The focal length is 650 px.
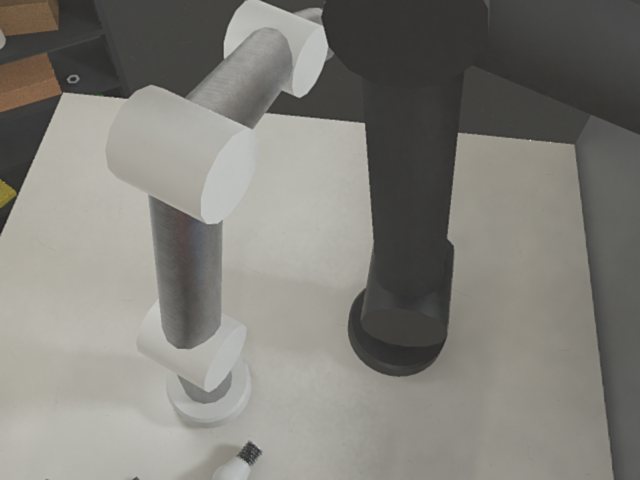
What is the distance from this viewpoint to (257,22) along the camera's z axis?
0.718m

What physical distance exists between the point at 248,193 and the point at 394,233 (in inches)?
17.93

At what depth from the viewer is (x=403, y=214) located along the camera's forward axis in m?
0.615

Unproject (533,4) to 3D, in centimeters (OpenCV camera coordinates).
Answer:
(13.8, -15.3, 42.0)

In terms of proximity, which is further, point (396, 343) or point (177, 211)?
point (396, 343)

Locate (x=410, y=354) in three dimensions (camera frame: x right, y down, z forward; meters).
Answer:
(0.123, 0.155, 0.879)

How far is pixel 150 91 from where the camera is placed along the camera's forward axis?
51.8 cm

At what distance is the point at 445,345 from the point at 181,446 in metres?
0.386

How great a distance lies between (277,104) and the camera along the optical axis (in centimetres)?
197.3

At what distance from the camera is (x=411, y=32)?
413 mm

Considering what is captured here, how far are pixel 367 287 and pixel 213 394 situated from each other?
23.5 cm

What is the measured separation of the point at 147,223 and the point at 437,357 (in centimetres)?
48.9

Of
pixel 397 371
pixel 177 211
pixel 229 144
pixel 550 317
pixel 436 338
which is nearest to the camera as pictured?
pixel 229 144

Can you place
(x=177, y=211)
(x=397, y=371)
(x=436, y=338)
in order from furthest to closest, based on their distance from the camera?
(x=397, y=371), (x=436, y=338), (x=177, y=211)

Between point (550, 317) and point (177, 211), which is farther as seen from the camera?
point (550, 317)

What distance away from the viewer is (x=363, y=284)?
3.190ft

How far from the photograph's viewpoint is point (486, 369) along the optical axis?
0.907 m

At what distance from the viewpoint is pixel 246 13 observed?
723mm

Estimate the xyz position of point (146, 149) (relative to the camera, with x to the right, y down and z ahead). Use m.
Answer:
(-0.133, -0.069, 0.495)

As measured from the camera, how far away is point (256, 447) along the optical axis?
81.4cm

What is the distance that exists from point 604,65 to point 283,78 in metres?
0.335

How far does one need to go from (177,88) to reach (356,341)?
4.449ft

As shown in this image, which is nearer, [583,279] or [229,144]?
[229,144]
